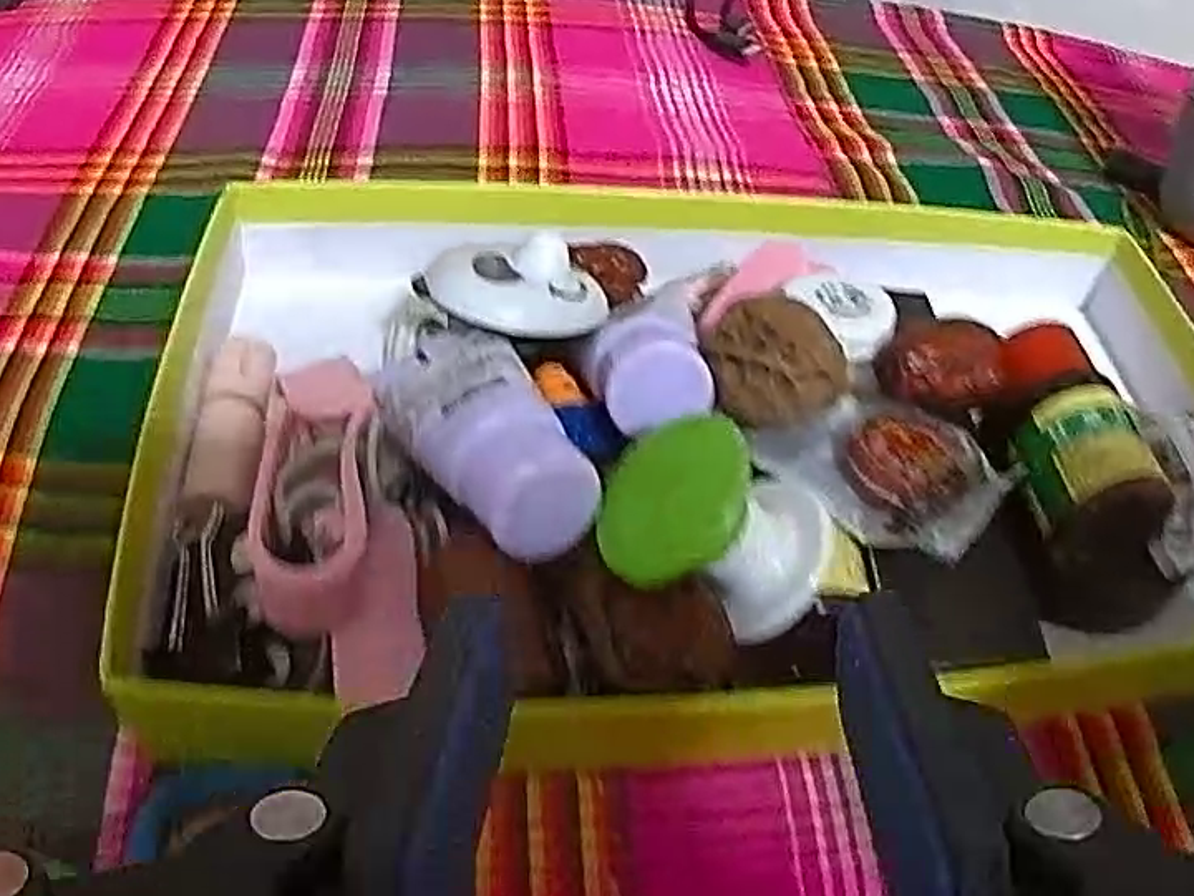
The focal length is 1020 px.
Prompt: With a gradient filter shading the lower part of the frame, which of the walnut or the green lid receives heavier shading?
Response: the green lid

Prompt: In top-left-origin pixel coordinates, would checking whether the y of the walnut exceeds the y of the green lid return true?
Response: no

